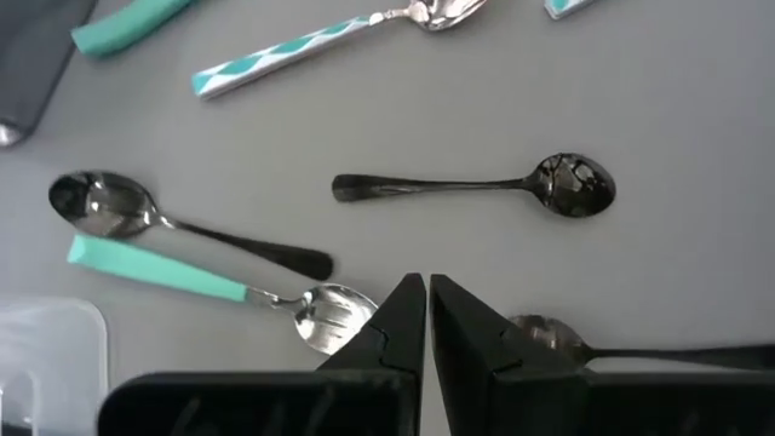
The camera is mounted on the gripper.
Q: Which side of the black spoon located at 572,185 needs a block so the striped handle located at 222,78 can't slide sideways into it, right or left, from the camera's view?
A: left
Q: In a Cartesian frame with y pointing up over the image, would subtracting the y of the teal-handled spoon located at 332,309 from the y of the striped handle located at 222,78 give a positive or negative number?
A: positive
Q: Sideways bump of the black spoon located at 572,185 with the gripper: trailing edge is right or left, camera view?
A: left
